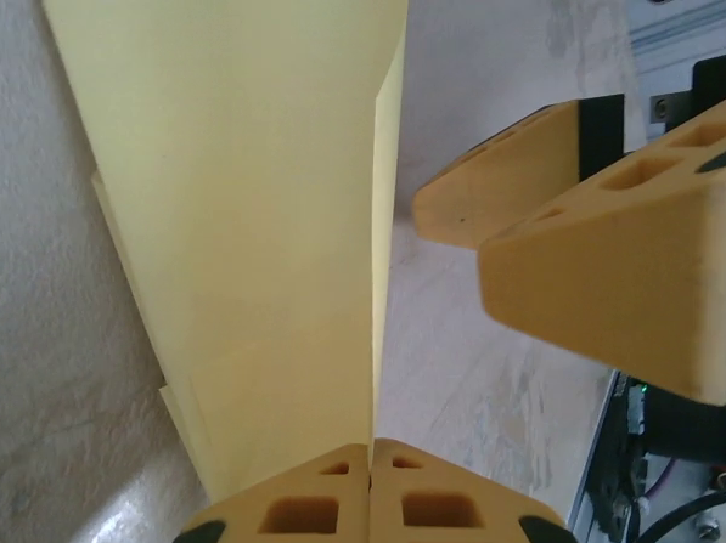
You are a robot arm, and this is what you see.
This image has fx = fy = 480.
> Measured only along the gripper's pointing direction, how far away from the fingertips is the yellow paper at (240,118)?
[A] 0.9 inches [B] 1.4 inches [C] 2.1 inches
C
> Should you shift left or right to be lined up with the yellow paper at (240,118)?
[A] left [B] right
A
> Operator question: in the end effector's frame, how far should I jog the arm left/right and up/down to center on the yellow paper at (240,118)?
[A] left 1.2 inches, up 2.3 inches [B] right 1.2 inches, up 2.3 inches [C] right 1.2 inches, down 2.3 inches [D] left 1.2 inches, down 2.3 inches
A
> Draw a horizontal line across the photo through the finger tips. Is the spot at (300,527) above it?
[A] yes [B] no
B
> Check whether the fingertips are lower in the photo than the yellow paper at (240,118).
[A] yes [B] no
A
